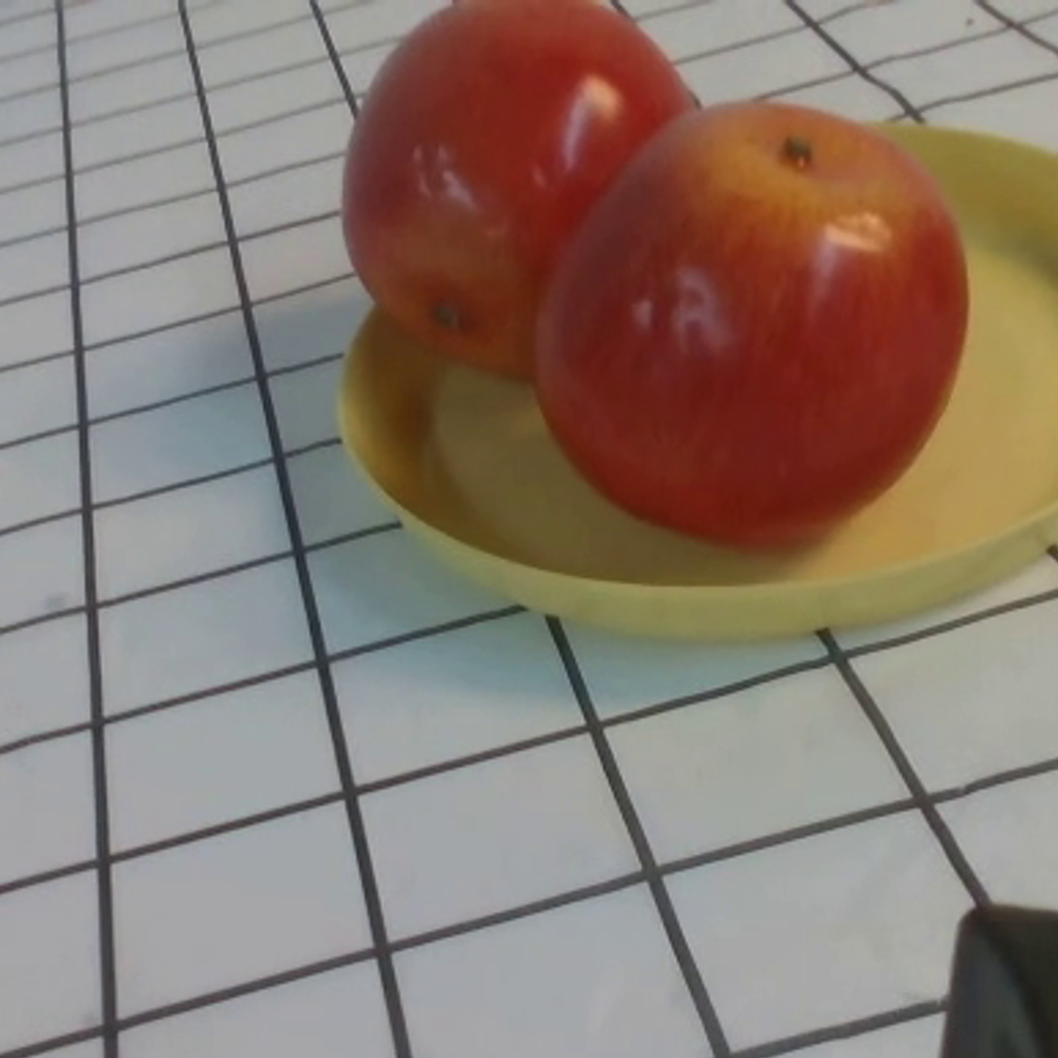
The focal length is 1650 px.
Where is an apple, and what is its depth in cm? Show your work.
Pixel: (749, 349)
Endpoints: (659, 521), (858, 124)
Span in the image = √((858 − 659)² + (521 − 124)²) = 444 px
Physical span ≈ 8.0 cm
Depth = focal length × physical span ÷ span in the image = 1650 × 8.0 ÷ 444 = 29.7 cm
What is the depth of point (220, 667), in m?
0.347
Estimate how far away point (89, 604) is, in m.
0.372
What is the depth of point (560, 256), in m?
0.336
